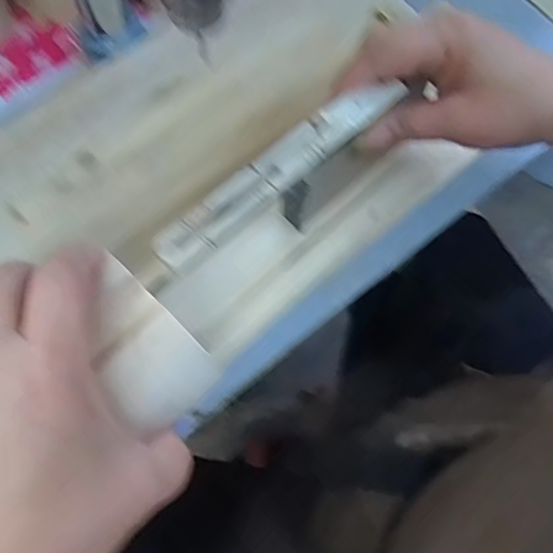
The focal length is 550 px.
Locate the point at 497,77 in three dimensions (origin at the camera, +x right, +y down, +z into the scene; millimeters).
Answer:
(101, -91, 253)

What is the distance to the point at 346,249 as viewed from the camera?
1.133 ft

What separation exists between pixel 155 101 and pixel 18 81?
12.3 centimetres

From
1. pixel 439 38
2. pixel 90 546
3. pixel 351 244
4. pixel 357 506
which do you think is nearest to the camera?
pixel 90 546

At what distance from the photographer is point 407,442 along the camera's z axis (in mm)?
321

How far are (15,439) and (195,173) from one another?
230 mm

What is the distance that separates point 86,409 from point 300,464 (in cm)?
22.8

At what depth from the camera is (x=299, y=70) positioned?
1.228 ft

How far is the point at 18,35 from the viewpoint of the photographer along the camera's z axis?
0.422 metres

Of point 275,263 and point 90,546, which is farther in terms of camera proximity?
point 275,263

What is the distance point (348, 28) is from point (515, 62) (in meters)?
0.162

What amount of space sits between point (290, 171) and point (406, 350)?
0.250m

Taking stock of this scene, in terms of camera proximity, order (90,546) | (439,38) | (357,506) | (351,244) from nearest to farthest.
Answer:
(90,546)
(439,38)
(357,506)
(351,244)

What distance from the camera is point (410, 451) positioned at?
0.315 meters

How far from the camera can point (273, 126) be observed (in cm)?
35.7

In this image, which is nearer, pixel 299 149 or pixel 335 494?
pixel 299 149

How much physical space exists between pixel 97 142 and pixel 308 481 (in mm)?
255

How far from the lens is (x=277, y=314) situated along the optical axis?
1.145ft

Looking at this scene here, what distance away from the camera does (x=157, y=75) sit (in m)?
0.373

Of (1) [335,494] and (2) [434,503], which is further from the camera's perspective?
(1) [335,494]

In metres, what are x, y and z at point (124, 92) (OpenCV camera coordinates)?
(-0.101, -0.123, 0.370)

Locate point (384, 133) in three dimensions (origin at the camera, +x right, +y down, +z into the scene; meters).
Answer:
(0.055, -0.074, 0.284)

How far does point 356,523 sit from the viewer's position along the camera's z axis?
305 mm
